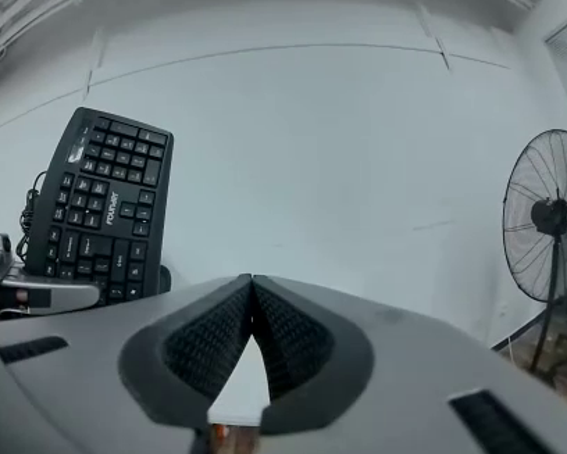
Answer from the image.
pixel (x=385, y=90) camera depth ... 93.1 centimeters.
distance between pixel (x=216, y=115) and pixel (x=296, y=221) ... 64.7 centimeters.
camera-to-pixel (x=296, y=221) distance ... 95.1 centimeters.
range pixel (x=142, y=79) to pixel (x=289, y=318) ... 140.6 centimeters.
Distance (pixel (x=210, y=49), pixel (x=385, y=90)) ... 101.0 centimeters.
pixel (x=210, y=49) depth ... 85.6 centimeters.
pixel (x=216, y=115) depth from viewpoint ... 89.3 centimeters.
